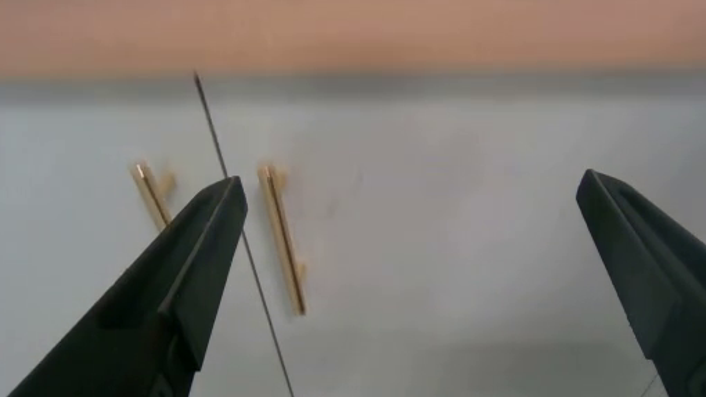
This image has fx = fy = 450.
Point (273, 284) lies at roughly 39.0cm from the camera.
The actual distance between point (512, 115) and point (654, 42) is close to 8.2cm.
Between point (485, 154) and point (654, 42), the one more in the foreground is point (654, 42).
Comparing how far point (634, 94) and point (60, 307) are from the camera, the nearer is point (634, 94).
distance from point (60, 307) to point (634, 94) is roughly 48.9cm
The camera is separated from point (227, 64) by 24.9cm.
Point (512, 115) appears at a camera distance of 26.8cm.
